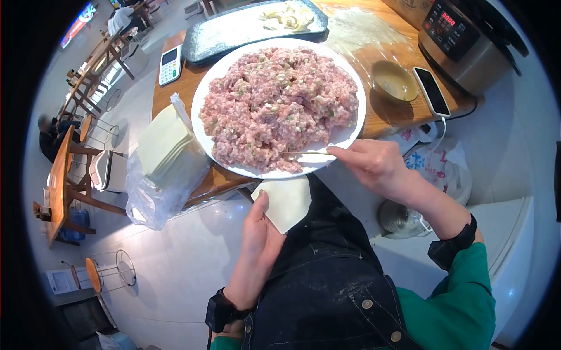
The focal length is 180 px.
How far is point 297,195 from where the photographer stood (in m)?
0.284

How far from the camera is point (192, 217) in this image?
1018 millimetres

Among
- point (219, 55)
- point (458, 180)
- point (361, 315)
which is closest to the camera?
point (361, 315)

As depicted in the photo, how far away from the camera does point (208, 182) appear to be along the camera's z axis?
1.023 ft

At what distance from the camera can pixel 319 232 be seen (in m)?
0.406

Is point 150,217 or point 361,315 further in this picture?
point 150,217

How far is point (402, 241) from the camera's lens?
76.5 cm

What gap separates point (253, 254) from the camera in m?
0.238

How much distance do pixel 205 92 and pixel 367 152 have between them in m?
0.341

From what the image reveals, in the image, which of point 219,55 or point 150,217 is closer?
point 150,217

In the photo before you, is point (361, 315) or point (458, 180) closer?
point (361, 315)

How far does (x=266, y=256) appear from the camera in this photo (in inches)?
9.72

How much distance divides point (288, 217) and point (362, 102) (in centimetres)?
26.2

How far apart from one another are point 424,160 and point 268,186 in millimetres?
876

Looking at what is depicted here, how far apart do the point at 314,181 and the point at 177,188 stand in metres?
0.316

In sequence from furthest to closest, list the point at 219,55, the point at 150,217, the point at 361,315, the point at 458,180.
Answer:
the point at 458,180 > the point at 219,55 > the point at 150,217 > the point at 361,315

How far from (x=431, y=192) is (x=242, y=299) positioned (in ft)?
1.109

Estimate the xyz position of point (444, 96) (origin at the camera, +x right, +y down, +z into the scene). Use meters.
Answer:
(0.458, -0.265, 0.359)

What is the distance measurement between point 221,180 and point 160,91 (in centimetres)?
36.0

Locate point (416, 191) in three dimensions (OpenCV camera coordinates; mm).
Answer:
(171, 13, 213)

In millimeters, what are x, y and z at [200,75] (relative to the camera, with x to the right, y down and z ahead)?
(-250, -282, 364)

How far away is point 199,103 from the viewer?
312 mm

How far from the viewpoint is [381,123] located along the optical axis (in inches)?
13.24
